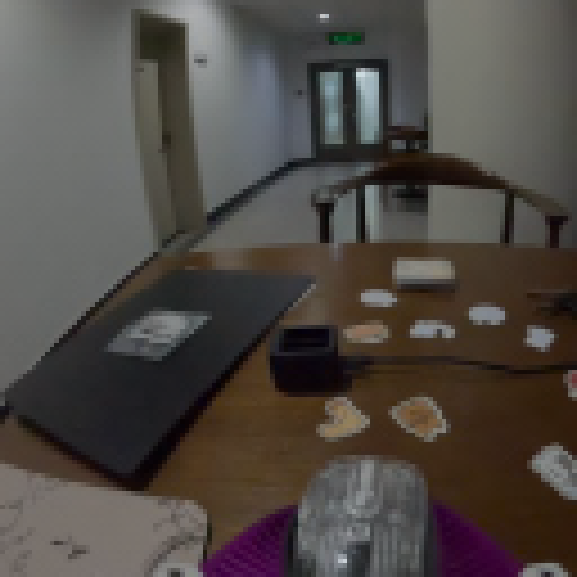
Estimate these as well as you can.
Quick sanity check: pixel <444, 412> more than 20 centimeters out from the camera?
Yes

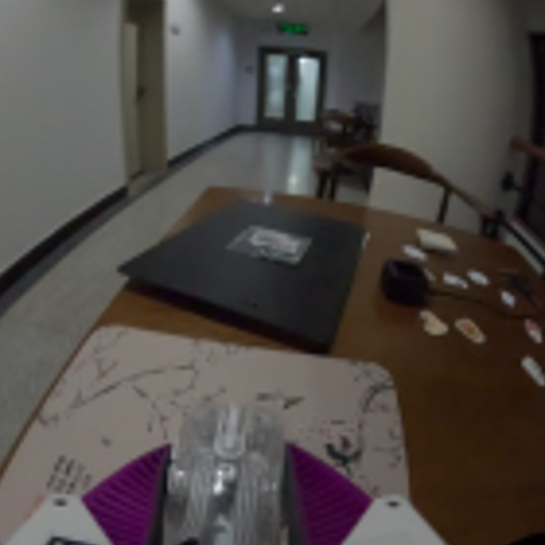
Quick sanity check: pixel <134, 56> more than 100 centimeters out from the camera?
Yes

